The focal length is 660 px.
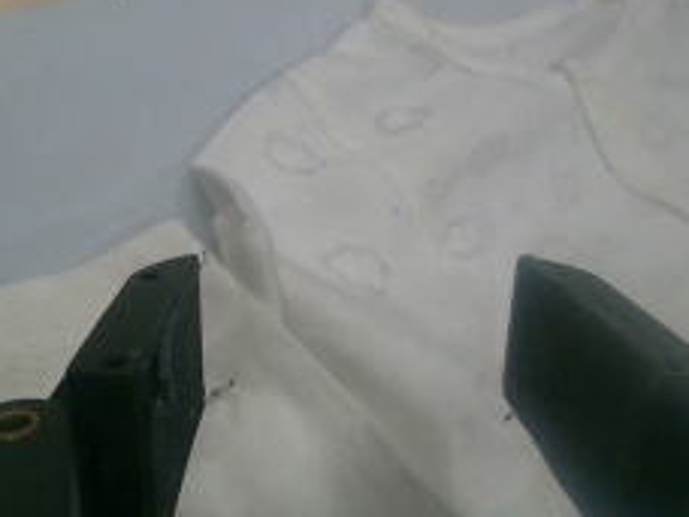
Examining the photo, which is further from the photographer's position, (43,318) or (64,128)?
(64,128)

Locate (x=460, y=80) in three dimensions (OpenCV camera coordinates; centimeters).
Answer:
(3.9, -6.0, 23.2)

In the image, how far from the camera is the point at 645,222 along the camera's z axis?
22.9 centimetres

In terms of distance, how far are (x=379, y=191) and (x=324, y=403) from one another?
0.068 metres

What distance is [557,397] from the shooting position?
94 mm

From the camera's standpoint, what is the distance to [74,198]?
6.01 inches

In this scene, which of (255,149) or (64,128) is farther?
(255,149)

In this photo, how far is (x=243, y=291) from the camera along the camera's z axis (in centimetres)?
15.8

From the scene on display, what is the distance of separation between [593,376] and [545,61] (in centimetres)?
19.8

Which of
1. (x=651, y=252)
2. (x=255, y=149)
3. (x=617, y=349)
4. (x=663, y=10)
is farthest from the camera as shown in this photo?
(x=663, y=10)

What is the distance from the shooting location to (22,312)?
135 millimetres

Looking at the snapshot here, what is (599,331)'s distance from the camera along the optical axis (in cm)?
8.6

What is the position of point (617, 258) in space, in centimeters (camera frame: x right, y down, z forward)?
(8.6, 0.0, 21.6)

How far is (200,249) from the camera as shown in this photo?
0.160 metres

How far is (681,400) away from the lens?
75 millimetres

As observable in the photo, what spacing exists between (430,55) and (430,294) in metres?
0.093

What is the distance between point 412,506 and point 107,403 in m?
0.094

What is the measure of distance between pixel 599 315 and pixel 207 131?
0.123m

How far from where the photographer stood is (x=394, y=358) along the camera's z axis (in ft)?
0.551

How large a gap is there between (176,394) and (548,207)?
16.3 cm

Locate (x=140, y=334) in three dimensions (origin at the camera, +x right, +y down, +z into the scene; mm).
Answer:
(-26, 9, 80)

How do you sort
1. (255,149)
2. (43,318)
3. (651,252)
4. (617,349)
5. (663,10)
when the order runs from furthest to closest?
(663,10)
(651,252)
(255,149)
(43,318)
(617,349)

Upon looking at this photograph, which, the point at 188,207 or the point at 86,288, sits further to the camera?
the point at 188,207
